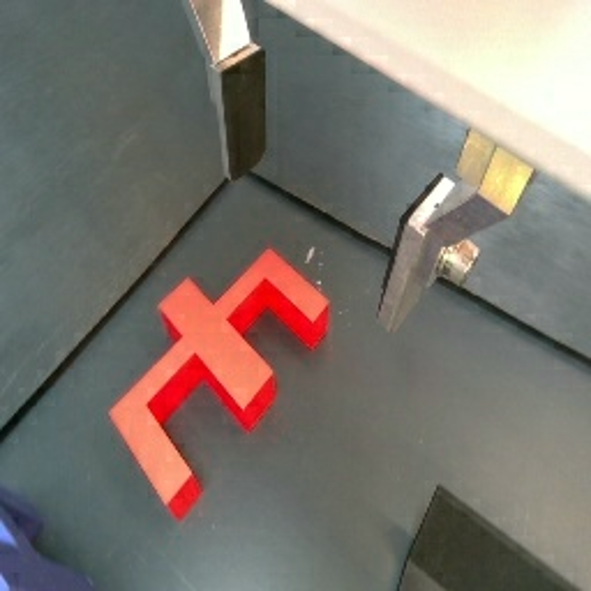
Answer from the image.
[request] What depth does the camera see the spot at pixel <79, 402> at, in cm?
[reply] 28.1
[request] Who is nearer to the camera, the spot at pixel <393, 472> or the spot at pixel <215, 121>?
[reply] spot at pixel <393, 472>
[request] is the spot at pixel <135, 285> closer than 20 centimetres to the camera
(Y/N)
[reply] N
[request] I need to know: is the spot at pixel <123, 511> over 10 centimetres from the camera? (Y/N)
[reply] Y
